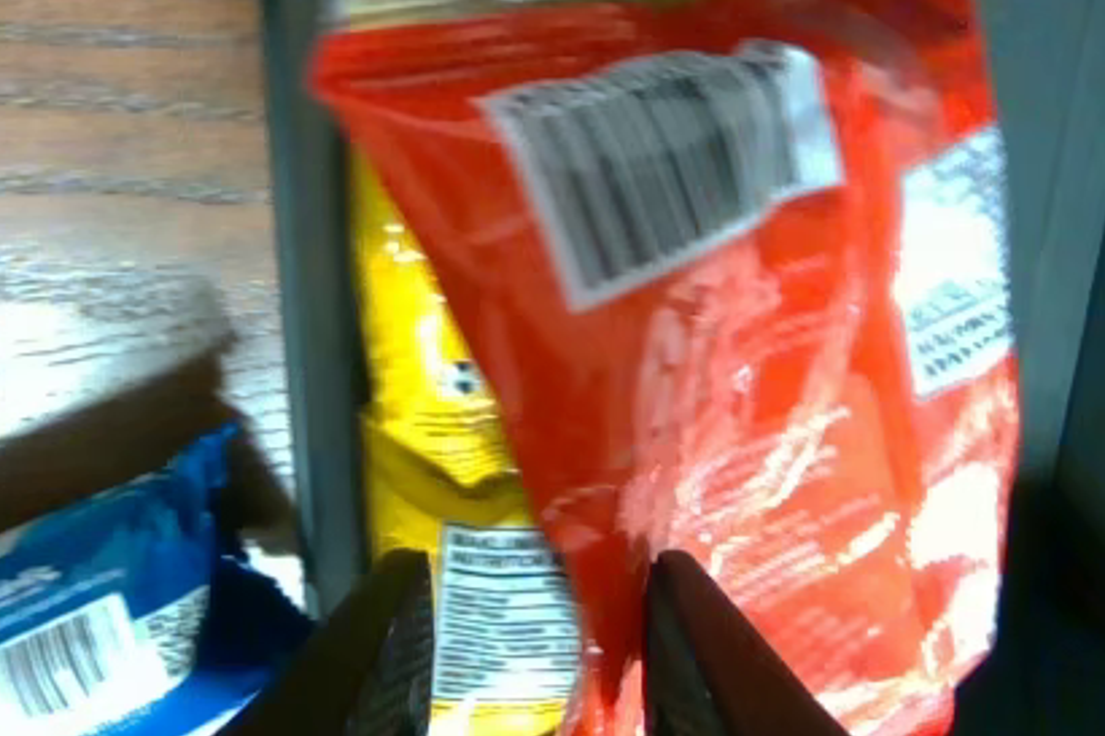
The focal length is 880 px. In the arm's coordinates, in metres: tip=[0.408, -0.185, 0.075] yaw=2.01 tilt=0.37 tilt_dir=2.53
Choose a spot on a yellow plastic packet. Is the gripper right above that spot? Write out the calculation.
Yellow plastic packet: pixel (402, 368)
Where the gripper would land: (429, 423)
Gap right in the image ~ -0.004 m
Gap up in the image ~ 0.010 m
Image right, in the arm's axes = (cos(yaw), sin(yaw)) = (cos(2.01), sin(2.01)) = (-0.425, 0.905)
Image up, in the arm's axes = (-sin(yaw), cos(yaw)) = (-0.905, -0.425)
Move = gap right * image right + gap up * image up = -0.004 * (-0.425, 0.905) + 0.010 * (-0.905, -0.425) = (-0.007, -0.008) m
New position = tip + move = (0.408, -0.185) + (-0.007, -0.008) = (0.401, -0.193) m
Distance to move = sqrt((-0.007)**2 + (-0.008)**2) = 0.011 m
Lined up (within 0.02 m)? 0.011 < 0.02, so yes
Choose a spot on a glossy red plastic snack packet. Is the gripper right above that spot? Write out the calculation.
Glossy red plastic snack packet: pixel (739, 392)
Where the gripper would land: (429, 423)
Gap right in the image ~ 0.025 m
Gap up in the image ~ 0.020 m
Image right, in the arm's axes = (cos(yaw), sin(yaw)) = (cos(2.01), sin(2.01)) = (-0.425, 0.905)
Image up, in the arm's axes = (-sin(yaw), cos(yaw)) = (-0.905, -0.425)
Move = gap right * image right + gap up * image up = 0.025 * (-0.425, 0.905) + 0.020 * (-0.905, -0.425) = (-0.029, 0.014) m
New position = tip + move = (0.408, -0.185) + (-0.029, 0.014) = (0.379, -0.171) m
Distance to move = sqrt((-0.029)**2 + 0.014**2) = 0.032 m
Lined up (within 0.02 m)? 0.032 >= 0.02, so no
